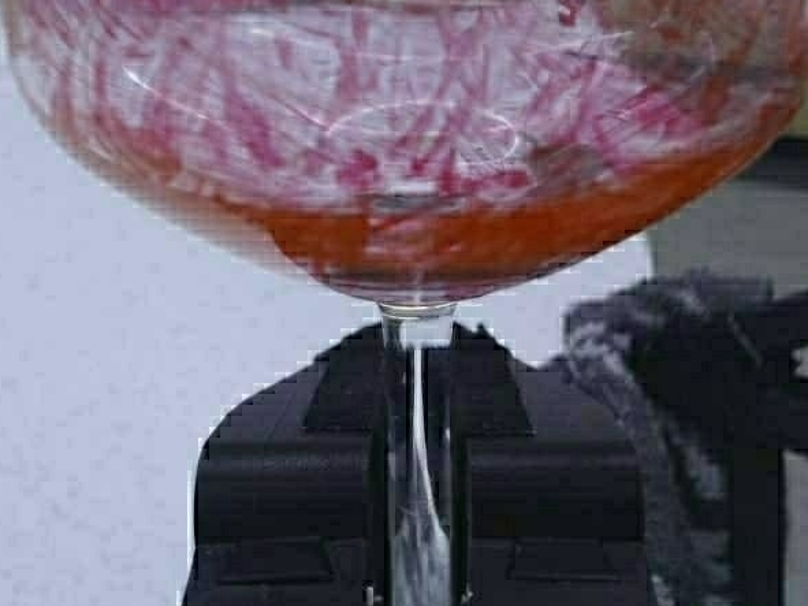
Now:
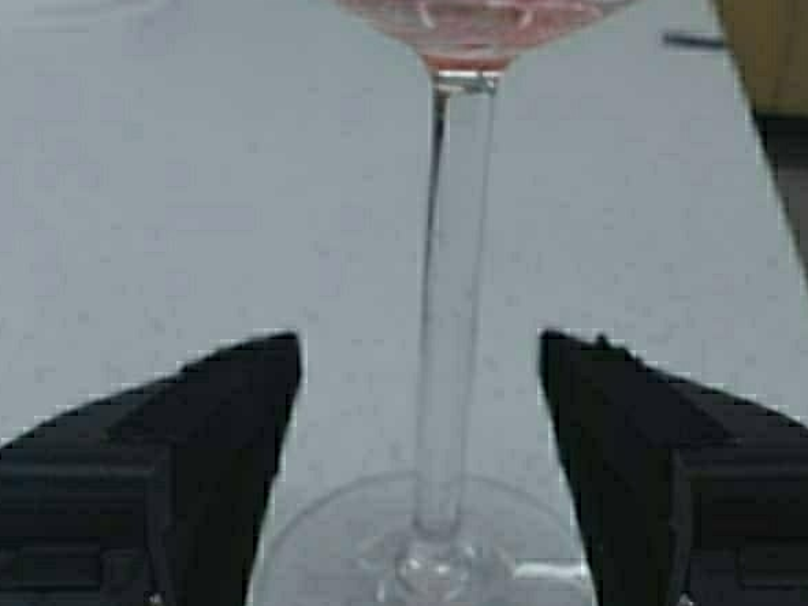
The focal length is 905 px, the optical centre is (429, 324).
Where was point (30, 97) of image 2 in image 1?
out of view
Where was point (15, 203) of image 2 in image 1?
out of view
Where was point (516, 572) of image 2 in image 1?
out of view
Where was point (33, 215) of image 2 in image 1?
out of view
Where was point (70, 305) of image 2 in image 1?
out of view
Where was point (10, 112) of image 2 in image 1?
out of view
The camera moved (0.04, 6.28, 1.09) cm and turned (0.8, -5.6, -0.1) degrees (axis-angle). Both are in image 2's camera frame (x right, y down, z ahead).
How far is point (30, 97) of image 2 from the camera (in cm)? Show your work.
Same point in image 1: out of view, so can't triangulate
Depth by eye ≈ 40.5 cm
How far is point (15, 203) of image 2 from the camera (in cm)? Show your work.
Same point in image 1: out of view, so can't triangulate
Depth by eye ≈ 29.6 cm
